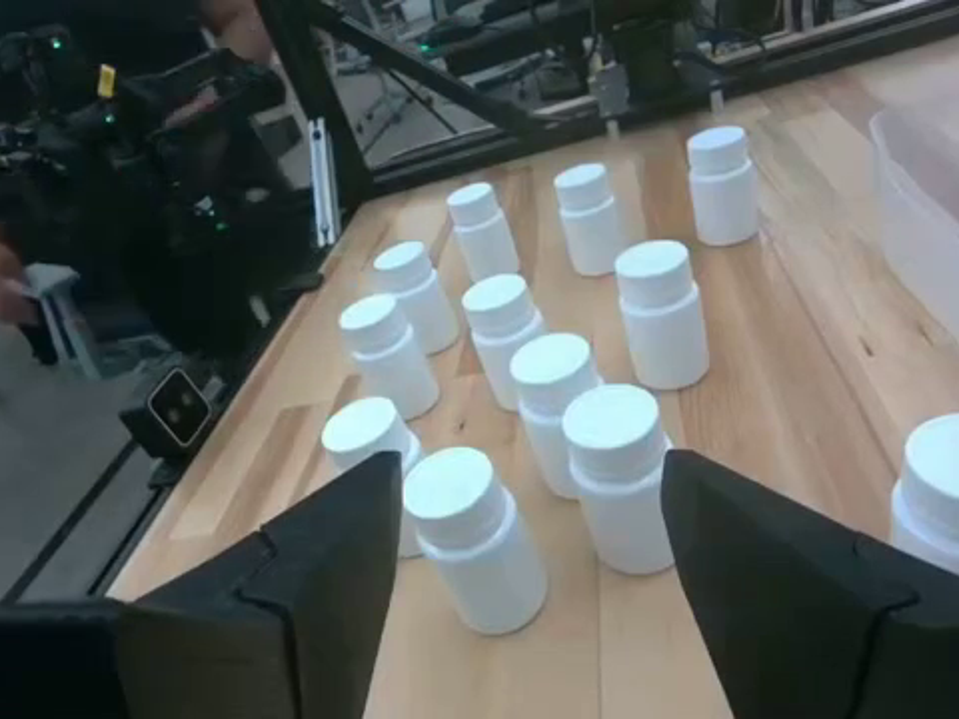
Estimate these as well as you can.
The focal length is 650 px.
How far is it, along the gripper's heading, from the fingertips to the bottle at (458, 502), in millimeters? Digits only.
99
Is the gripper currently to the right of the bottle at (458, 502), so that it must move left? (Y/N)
Y
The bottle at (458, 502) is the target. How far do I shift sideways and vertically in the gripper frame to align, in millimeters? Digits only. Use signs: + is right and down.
(-15, 69)
